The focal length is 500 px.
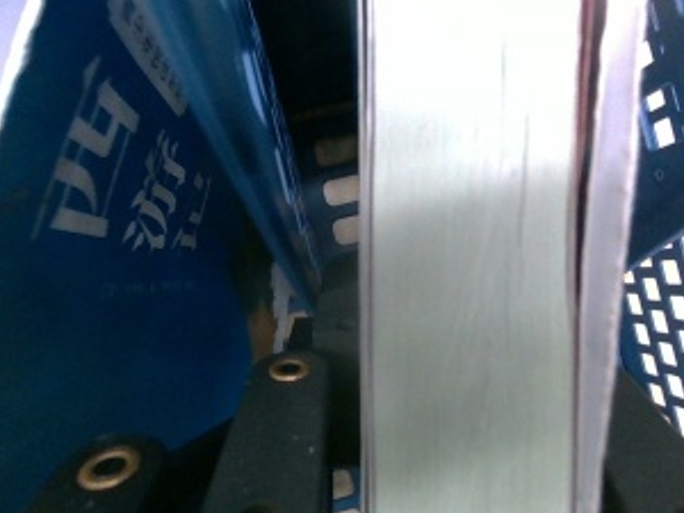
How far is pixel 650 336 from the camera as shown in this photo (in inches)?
10.21

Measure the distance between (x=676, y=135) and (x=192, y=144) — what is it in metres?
0.102

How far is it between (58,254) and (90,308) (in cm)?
1.9

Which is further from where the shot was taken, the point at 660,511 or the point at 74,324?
the point at 74,324

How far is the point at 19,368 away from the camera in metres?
0.063

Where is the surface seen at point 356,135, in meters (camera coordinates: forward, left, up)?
(0.296, -0.009, 0.072)

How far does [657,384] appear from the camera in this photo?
0.261 metres

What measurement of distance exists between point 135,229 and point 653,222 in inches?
4.52

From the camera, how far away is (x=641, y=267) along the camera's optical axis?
25.4 cm

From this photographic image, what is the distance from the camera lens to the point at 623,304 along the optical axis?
279 millimetres

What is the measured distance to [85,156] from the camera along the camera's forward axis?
2.86 inches

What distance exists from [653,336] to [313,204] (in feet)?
0.659

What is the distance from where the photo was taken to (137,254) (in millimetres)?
102

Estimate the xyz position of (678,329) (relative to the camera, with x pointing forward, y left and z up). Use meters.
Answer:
(0.235, -0.166, -0.036)

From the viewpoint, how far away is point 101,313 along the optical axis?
0.272 feet

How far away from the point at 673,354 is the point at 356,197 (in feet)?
0.617

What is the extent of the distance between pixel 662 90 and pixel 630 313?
0.206m

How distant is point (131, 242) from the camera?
9.8 centimetres

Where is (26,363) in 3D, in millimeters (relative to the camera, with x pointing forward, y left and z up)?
(65, 41, -14)
